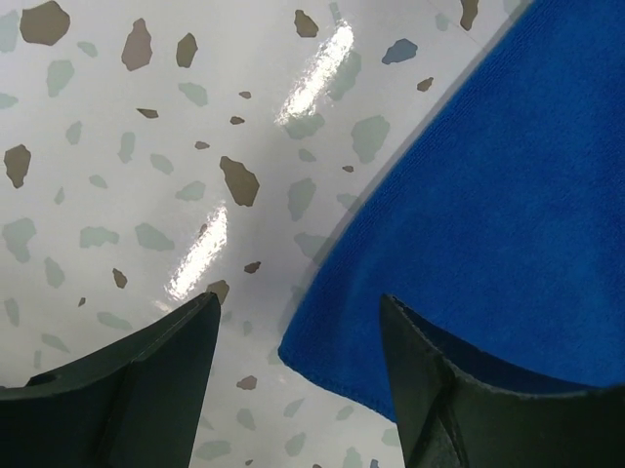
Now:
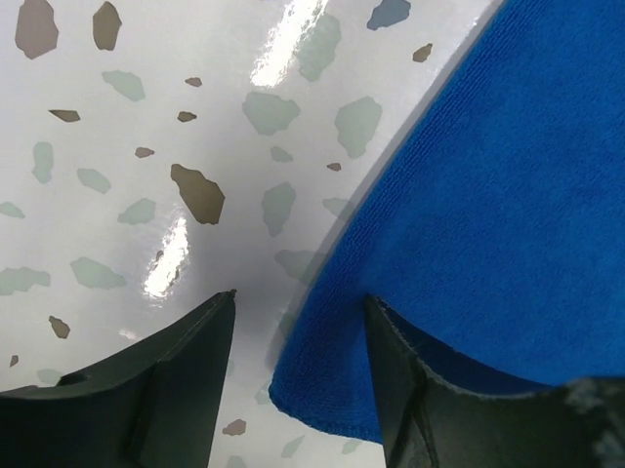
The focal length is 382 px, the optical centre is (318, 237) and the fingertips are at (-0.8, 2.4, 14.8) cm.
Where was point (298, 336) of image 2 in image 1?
[306, 304]
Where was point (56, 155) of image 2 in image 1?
[136, 142]
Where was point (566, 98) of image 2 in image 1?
[540, 129]
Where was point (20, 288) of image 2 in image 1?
[95, 243]
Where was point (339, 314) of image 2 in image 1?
[342, 289]
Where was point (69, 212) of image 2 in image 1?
[140, 186]
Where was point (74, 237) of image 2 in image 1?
[141, 207]
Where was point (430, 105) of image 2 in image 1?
[428, 126]
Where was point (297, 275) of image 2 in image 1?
[310, 255]
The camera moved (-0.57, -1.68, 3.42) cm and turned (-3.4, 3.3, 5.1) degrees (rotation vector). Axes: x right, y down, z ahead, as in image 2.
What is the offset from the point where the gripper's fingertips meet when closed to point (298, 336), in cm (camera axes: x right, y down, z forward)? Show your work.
Match in image 1: (306, 304)
Lens distortion: small
With the camera's turn undone = (306, 304) rotated by (3.4, -3.3, -5.1) degrees = (289, 283)
Shift in y = 283 - 336 = -53 px
Pixels from centre = 283 - 237 = 46 px
Depth = (focal length * move down - pixels from centre * move ahead) / shift = (382 * (-1.68) - 46 * 3.42) / (-53) = (-641.76 - 157.32) / (-53) = -799.08 / (-53) = 15.1 cm
Right of the camera = (x - centre x) * depth / focal length = (298 - 318) * 15.1 / 382 = -0.8 cm
Down from the camera = (y - centre y) * depth / focal length = (336 - 237) * 15.1 / 382 = 3.9 cm
Offset = (right, down, depth) - fingertips = (-0.8, 3.9, 15.1) - (-0.8, 2.4, 14.8) = (0.0, 1.5, 0.3) cm
Would the fingertips close on that exact spot? maybe
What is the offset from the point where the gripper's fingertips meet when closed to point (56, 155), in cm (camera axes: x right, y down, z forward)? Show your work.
Match in image 1: (136, 142)
Lens distortion: small
With the camera's turn undone = (136, 142) rotated by (3.4, -3.3, -5.1) degrees = (96, 133)
Shift in x = 96 - 56 = 40 px
Pixels from centre = 96 - 318 = -222 px
Depth = (focal length * move right - pixels from centre * move ahead) / shift = (382 * (-0.57) - (-222) * 3.42) / 40 = (-217.74 - (-759.24)) / 40 = 541.5 / 40 = 13.5 cm
Right of the camera = (x - centre x) * depth / focal length = (56 - 318) * 13.5 / 382 = -9.3 cm
Down from the camera = (y - centre y) * depth / focal length = (155 - 237) * 13.5 / 382 = -2.9 cm
Offset = (right, down, depth) - fingertips = (-9.3, -2.9, 13.5) - (-0.8, 2.4, 14.8) = (-8.5, -5.3, -1.3) cm
Would the fingertips close on that exact spot? no
